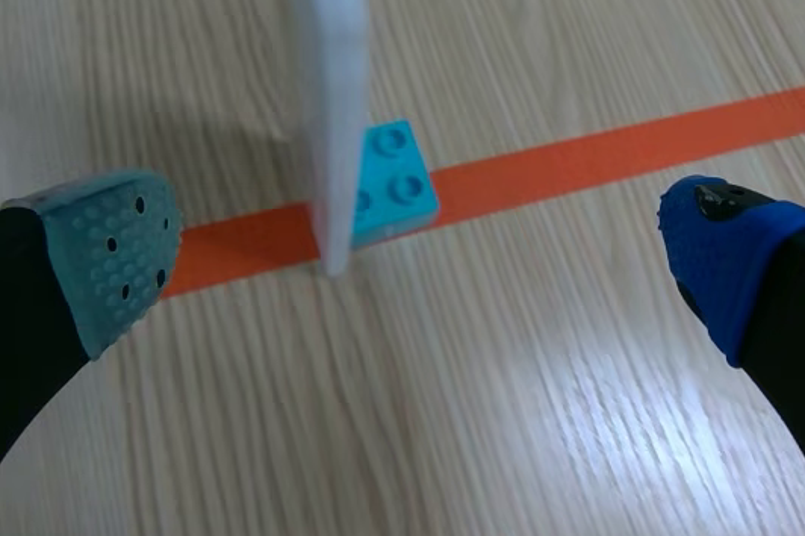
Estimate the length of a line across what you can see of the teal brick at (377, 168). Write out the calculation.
Real span ≈ 3.4 cm
Edge pixels: (366, 131), (398, 233)
Apparent span = √((398 - 366)² + (233 - 131)²) = 107 px
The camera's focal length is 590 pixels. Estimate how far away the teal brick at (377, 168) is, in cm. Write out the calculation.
Depth = focal length · real span / apparent span = 590 · 3.4 / 107 = 18.7 cm
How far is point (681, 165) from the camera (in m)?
0.227
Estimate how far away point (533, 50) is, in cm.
23.3
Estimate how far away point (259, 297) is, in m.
0.182
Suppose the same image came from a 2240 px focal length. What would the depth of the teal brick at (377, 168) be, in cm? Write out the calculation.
Depth = focal length · real span / apparent span = 2240 · 3.4 / 107 = 71.2 cm
